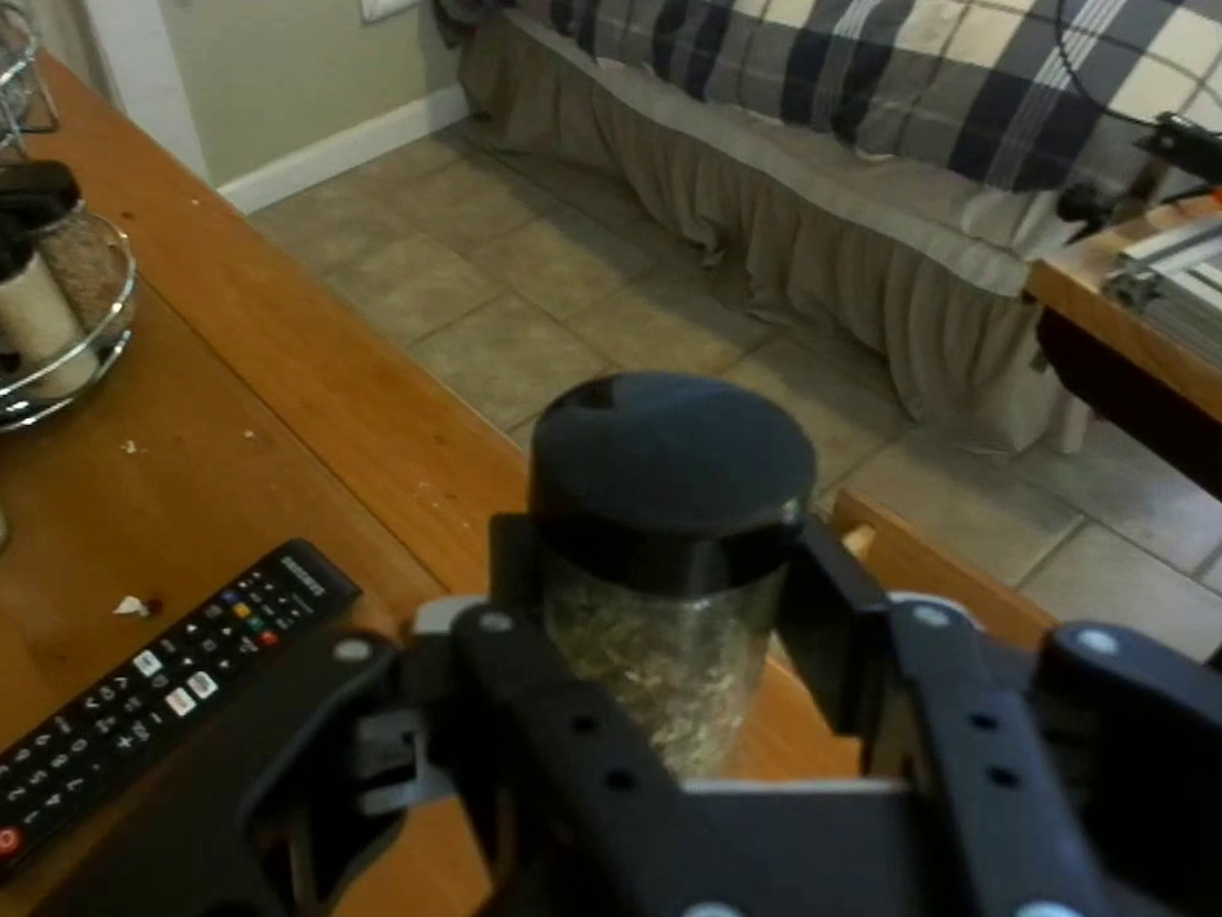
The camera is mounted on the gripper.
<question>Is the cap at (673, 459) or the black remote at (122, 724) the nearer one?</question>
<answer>The cap.</answer>
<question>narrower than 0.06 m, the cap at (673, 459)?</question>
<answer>Yes.</answer>
